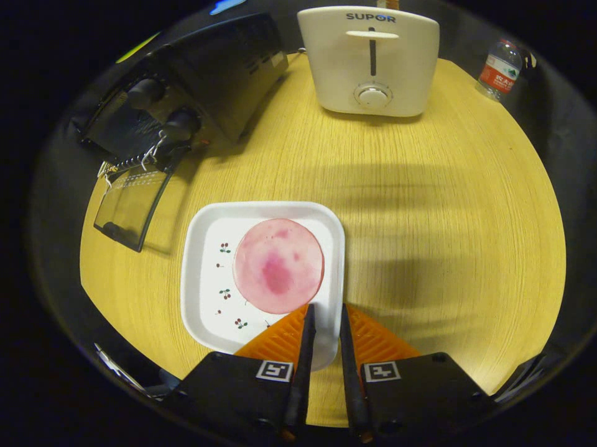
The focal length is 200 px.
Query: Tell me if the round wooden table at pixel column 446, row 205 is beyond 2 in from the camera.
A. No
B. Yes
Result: B. Yes
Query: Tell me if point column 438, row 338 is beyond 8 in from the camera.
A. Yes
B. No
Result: B. No
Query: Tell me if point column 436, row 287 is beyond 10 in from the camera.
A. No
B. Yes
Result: A. No
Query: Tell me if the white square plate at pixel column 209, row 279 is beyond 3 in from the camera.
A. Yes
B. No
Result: A. Yes
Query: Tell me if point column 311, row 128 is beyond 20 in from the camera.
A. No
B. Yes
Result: A. No
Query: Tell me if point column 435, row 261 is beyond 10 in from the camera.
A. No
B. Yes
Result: A. No
